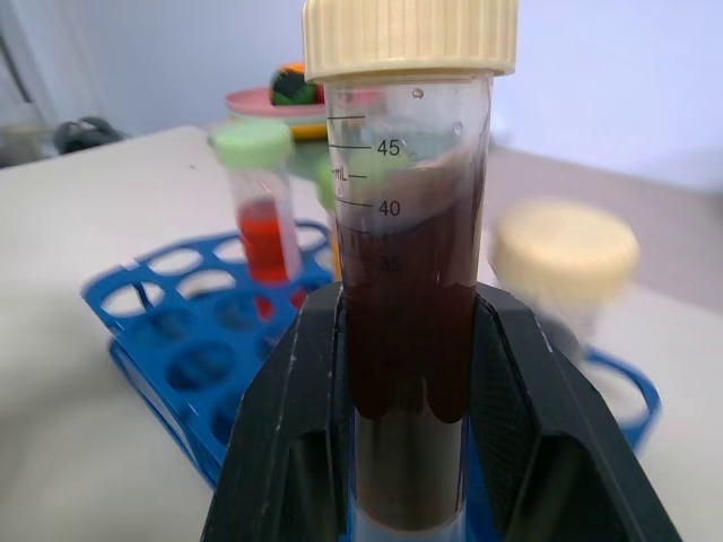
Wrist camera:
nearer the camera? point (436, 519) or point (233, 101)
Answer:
point (436, 519)
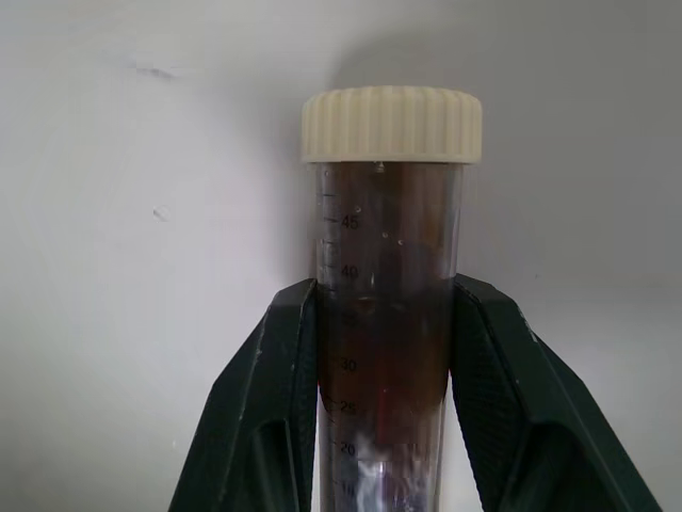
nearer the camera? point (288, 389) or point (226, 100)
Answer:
point (288, 389)
